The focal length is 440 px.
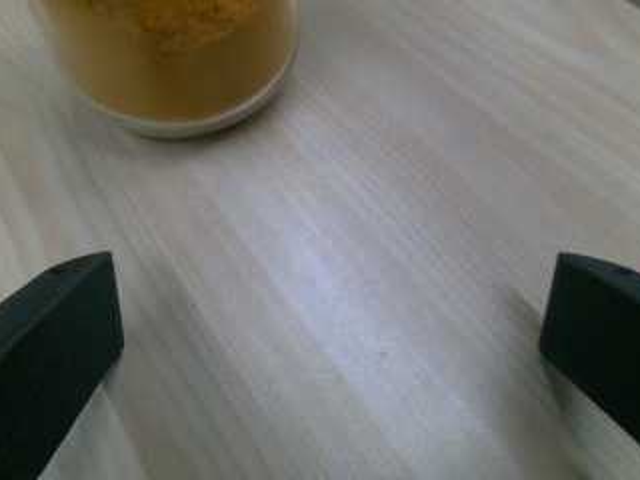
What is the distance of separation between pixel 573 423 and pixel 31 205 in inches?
7.17

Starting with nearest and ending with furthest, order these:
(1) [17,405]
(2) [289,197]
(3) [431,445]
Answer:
(1) [17,405] < (3) [431,445] < (2) [289,197]

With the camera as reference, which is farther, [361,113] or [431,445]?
[361,113]

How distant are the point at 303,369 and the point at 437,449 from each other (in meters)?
0.041

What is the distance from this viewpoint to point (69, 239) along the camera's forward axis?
0.140m

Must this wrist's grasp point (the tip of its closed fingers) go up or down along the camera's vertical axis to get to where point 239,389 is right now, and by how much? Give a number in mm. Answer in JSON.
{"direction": "down", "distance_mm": 36}

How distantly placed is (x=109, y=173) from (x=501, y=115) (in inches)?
5.90

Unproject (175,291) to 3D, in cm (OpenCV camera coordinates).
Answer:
(-4.6, 1.6, 13.4)

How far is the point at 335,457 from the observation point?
115 mm

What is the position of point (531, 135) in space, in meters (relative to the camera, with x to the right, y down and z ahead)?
(0.080, -0.040, 0.170)

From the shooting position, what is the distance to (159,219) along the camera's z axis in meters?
0.145

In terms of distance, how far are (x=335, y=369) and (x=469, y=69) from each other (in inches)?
5.33

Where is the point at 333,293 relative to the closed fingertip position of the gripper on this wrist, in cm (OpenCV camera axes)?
(0.3, 1.0, 2.4)

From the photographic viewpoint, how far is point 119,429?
114 millimetres

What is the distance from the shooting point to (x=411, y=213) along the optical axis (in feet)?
0.497

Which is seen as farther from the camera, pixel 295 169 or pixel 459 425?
pixel 295 169

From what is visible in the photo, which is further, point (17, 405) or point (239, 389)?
point (239, 389)

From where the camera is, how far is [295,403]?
0.121 metres

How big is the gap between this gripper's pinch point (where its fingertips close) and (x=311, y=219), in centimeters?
3.8

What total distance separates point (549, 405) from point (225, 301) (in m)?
0.097

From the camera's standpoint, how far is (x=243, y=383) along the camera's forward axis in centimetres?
12.2

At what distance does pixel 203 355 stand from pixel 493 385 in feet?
0.274

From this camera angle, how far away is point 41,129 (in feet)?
0.523

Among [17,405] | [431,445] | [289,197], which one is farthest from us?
[289,197]

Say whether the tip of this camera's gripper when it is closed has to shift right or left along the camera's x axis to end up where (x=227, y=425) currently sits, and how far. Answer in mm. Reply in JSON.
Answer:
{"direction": "left", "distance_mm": 27}

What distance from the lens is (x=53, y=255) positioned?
137mm

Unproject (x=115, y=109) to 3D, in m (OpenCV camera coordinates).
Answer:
(-0.070, -0.045, 0.144)
